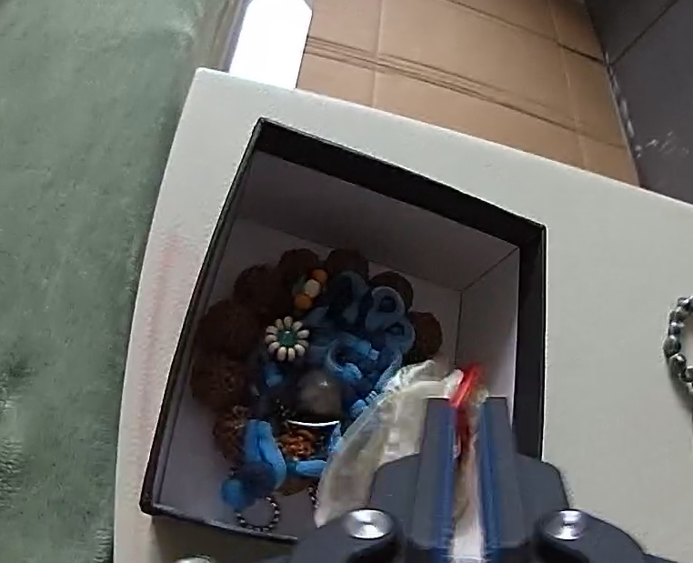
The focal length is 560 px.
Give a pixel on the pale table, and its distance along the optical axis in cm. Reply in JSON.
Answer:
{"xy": [639, 236], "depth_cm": 28.1}

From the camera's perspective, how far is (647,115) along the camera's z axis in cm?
97.4

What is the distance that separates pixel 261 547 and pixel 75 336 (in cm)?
9.4

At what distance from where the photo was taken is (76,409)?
6.71 inches

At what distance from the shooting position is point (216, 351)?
171 mm

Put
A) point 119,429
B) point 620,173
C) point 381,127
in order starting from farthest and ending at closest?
1. point 620,173
2. point 381,127
3. point 119,429

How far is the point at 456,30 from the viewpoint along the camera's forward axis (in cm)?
100.7

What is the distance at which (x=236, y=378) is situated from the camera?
0.167m

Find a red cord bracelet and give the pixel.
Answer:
(465, 384)

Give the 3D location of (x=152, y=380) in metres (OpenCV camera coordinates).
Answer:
(-0.067, 0.033, 0.180)

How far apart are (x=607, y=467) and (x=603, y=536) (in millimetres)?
170

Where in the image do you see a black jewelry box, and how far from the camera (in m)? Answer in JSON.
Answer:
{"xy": [531, 274], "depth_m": 0.177}

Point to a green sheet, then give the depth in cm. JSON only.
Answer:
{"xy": [31, 182], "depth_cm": 19.3}

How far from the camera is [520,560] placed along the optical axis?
72 millimetres

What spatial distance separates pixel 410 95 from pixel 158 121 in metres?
0.733

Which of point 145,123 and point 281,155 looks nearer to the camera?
point 281,155

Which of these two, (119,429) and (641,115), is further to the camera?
(641,115)

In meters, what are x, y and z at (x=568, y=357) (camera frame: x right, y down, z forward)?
(0.098, 0.035, 0.234)

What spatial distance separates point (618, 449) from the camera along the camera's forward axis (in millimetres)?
222

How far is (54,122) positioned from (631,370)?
285mm

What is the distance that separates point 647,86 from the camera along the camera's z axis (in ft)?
3.232
